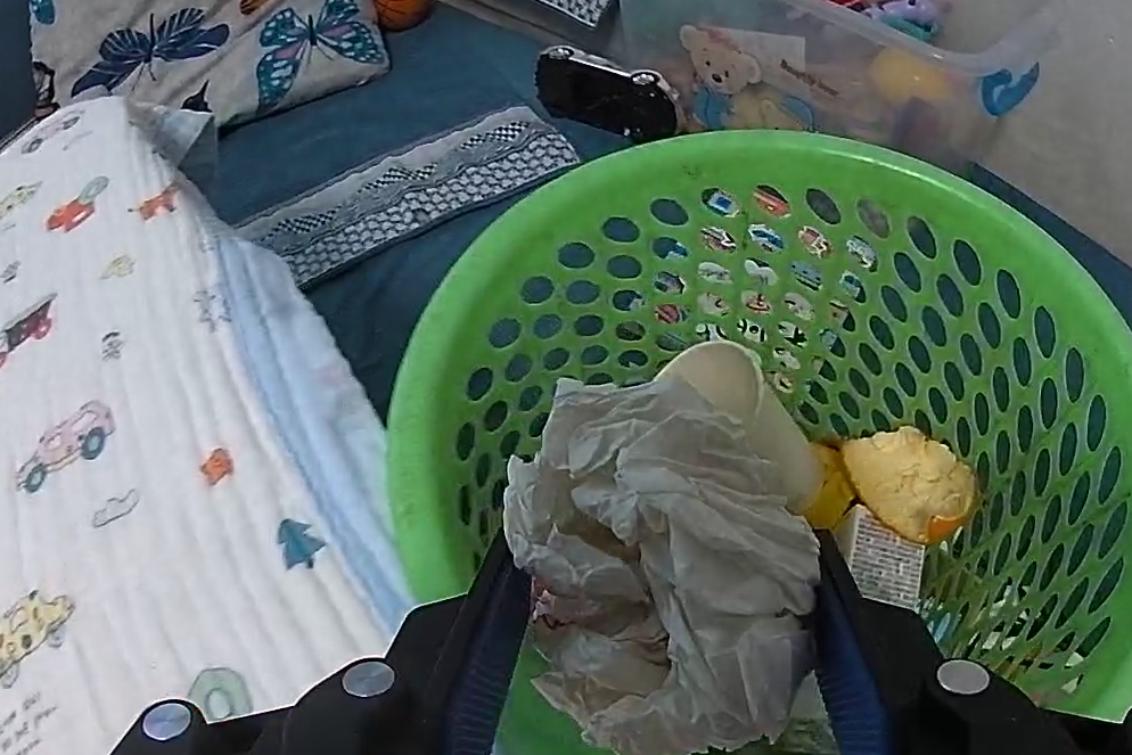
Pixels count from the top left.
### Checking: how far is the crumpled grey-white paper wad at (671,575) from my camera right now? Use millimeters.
approximately 90 mm

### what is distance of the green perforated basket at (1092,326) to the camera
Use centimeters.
approximately 23.7 cm

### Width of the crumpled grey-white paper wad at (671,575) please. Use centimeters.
approximately 4.2 cm

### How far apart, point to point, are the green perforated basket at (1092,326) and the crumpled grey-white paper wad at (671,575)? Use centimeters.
approximately 22.8 cm

